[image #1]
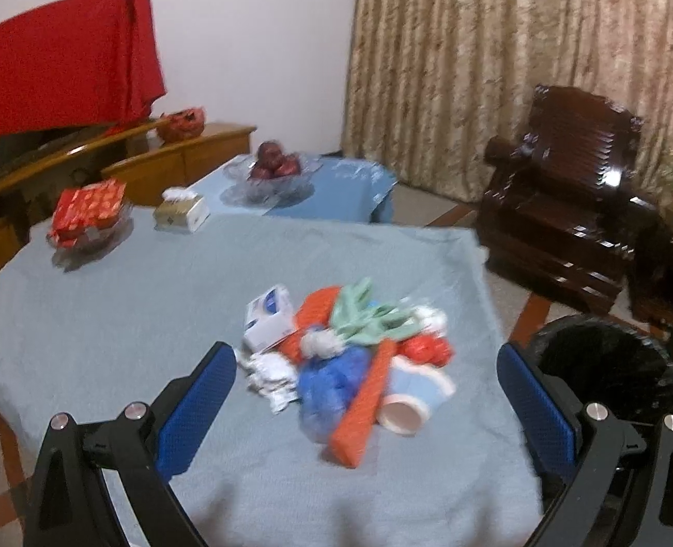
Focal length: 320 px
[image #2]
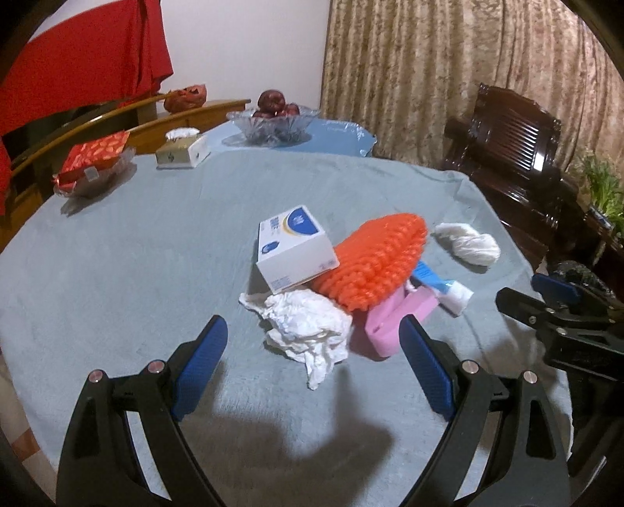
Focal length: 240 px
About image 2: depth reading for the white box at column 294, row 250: 172 mm
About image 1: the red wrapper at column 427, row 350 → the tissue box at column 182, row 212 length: 588 mm
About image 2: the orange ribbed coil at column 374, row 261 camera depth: 173 mm
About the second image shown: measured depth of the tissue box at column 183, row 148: 429 mm
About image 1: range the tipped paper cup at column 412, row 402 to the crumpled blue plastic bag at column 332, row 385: 80 mm
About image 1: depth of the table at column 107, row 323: 427 mm
